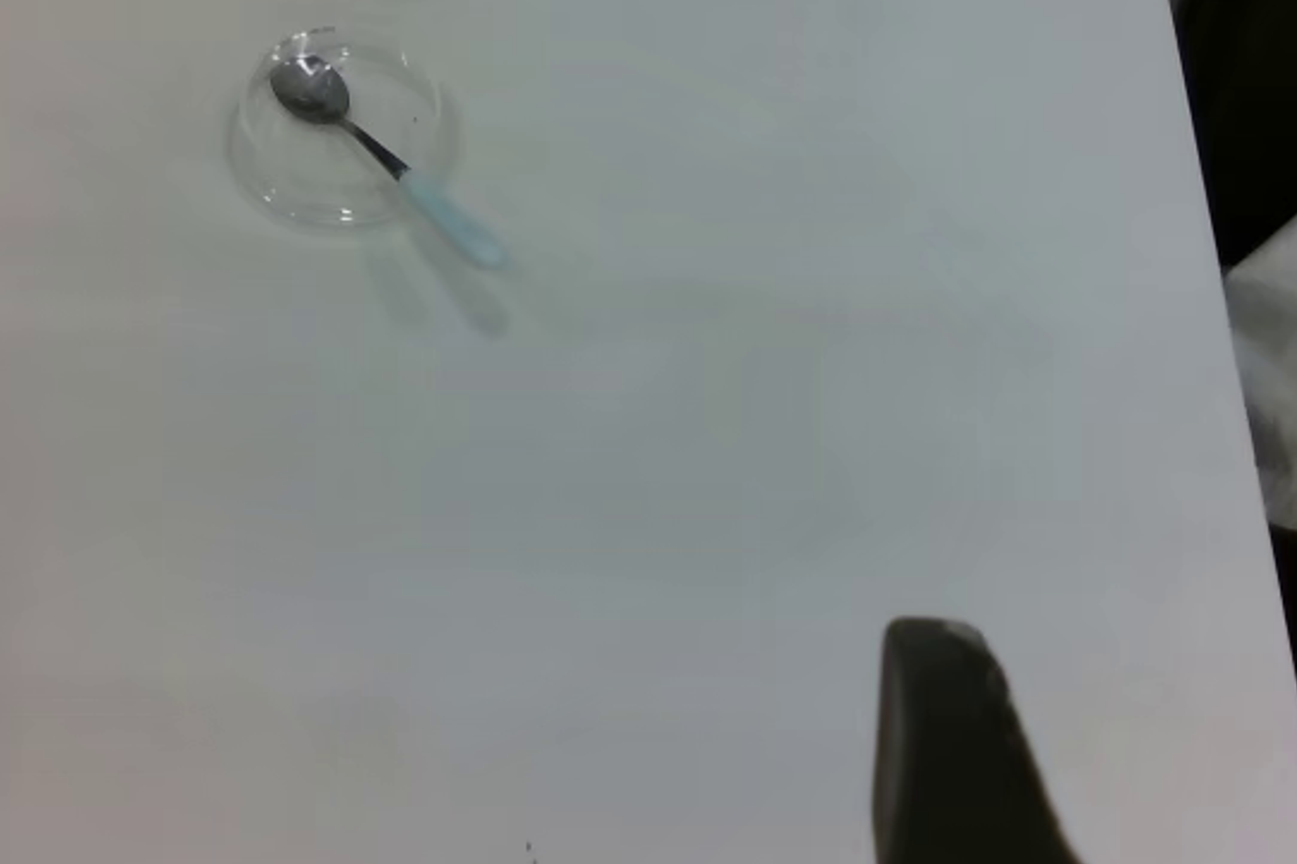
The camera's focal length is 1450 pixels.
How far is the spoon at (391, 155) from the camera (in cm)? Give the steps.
Actual size ≈ 11.4 cm
Opposite edges: (281, 65), (503, 247)
Size in pixels = √((503 − 281)² + (247 − 65)²) = 287 px
Depth = focal length × actual size / size in pixels = 1450 × 11.4 / 287 = 57.6 cm
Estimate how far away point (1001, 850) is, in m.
0.088
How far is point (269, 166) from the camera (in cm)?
55.0
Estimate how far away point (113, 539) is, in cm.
47.0
